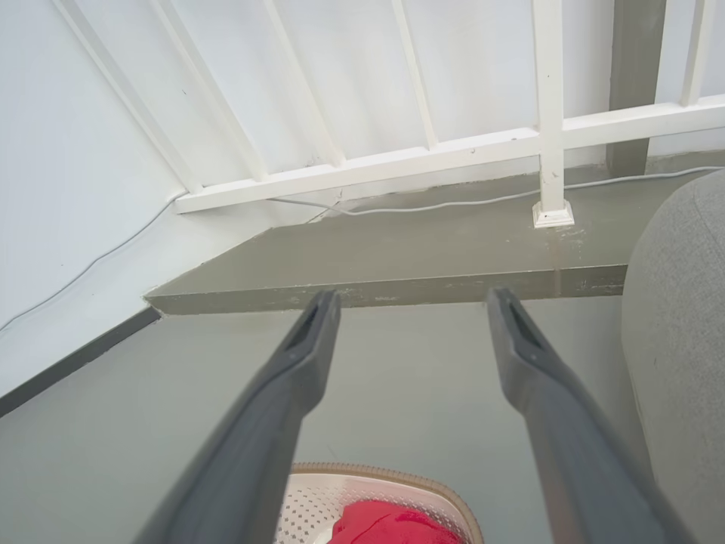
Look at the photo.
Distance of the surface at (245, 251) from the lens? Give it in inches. 40.0
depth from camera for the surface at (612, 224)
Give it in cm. 61.6
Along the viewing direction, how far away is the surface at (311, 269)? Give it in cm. 84.4
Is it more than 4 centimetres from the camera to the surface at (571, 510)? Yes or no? Yes
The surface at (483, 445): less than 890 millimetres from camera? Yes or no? Yes
